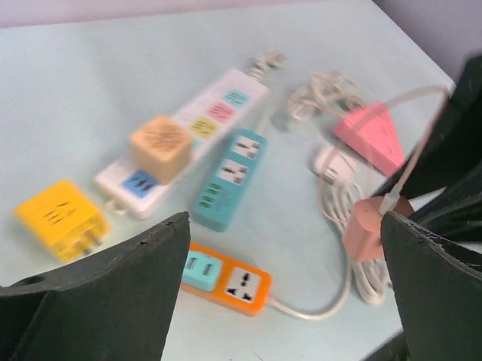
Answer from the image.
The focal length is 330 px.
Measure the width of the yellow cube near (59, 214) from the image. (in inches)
3.1

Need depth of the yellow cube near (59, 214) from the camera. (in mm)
340

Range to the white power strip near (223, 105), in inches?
20.3

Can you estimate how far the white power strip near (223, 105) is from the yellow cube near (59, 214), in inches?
10.8

